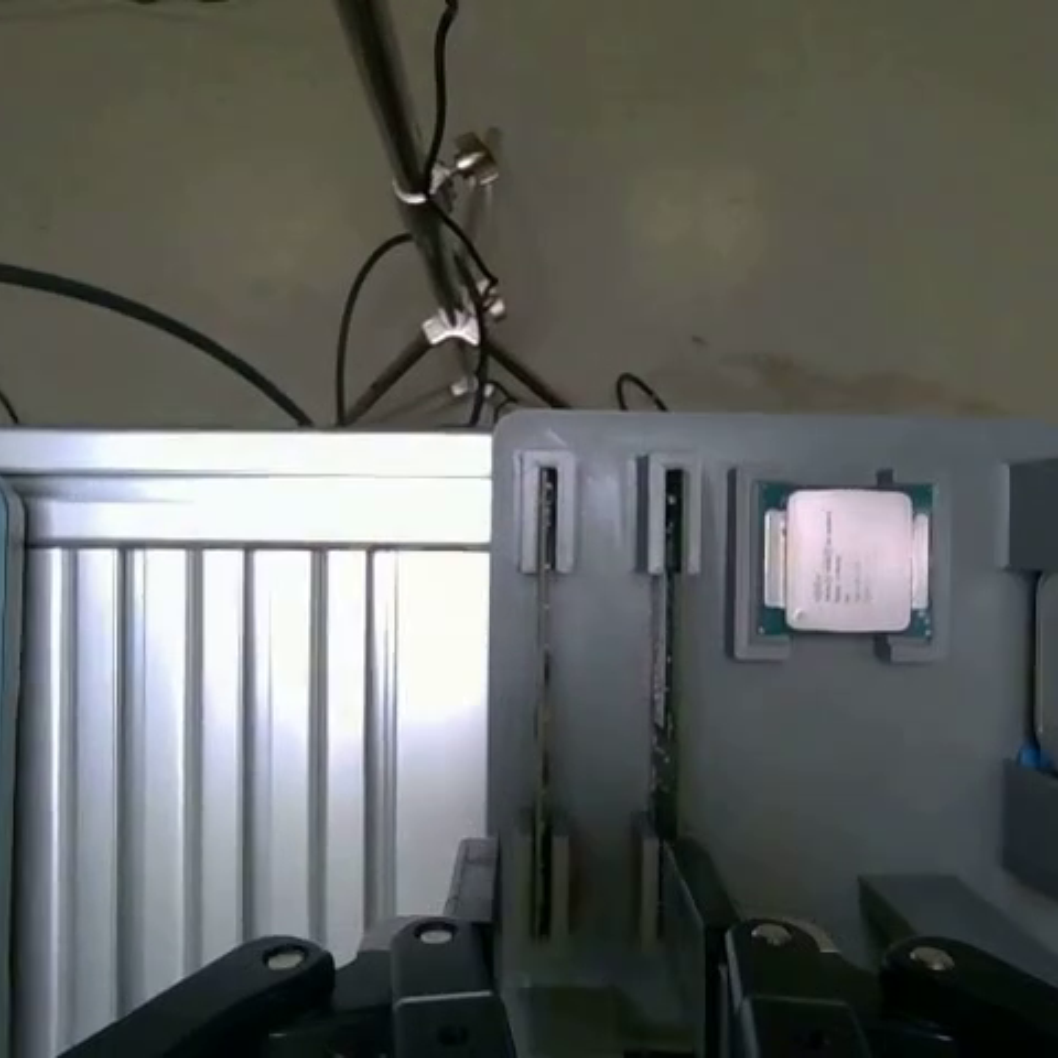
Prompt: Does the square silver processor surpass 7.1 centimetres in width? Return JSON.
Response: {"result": false}

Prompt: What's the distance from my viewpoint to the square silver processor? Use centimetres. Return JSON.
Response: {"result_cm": 25.5}

